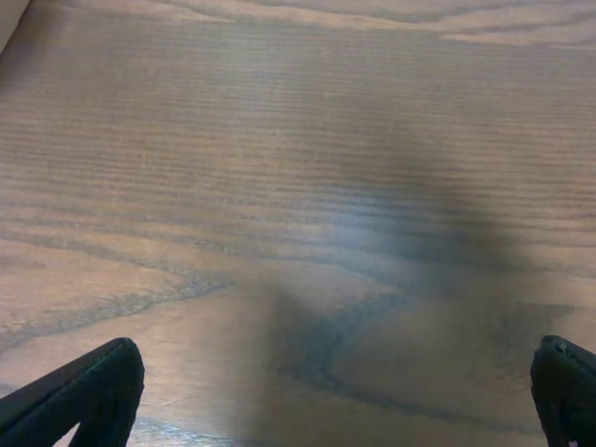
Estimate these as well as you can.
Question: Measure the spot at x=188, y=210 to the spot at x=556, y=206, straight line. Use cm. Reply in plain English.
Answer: Around 19.2 cm, point to point.

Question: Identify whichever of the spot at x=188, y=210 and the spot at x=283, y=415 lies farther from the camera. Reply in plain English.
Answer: The spot at x=188, y=210, by depth.

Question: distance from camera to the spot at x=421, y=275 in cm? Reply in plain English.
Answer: The depth is 18.8 cm.

